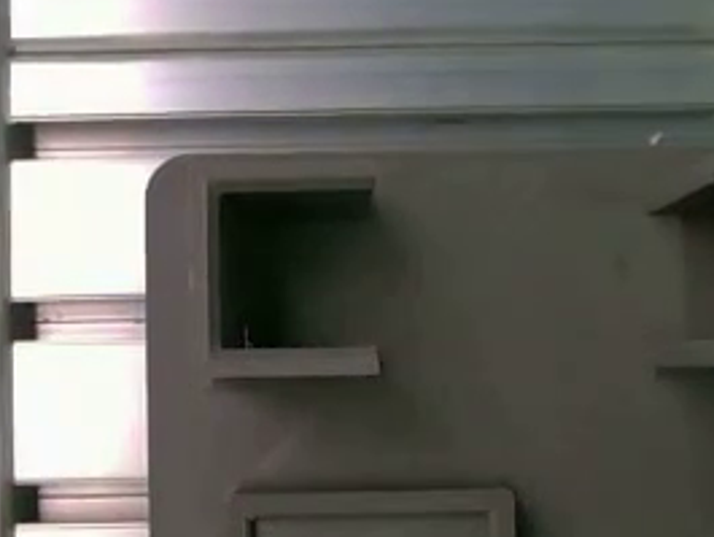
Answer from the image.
Seen from the camera, pixel (362, 79) lies at a depth of 0.239 m.
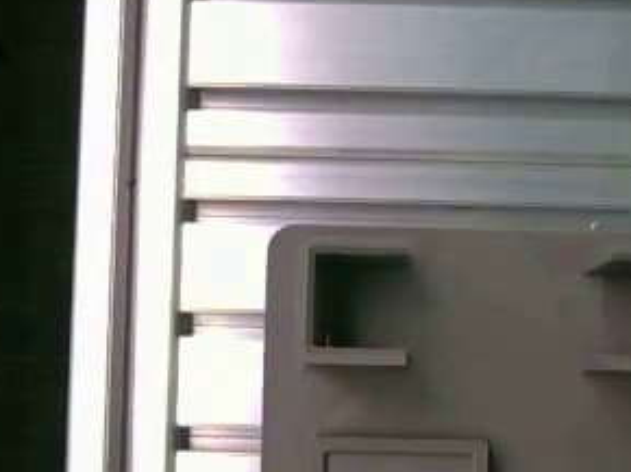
Seen from the camera, pixel (11, 264) lies at a depth of 1.205 m.
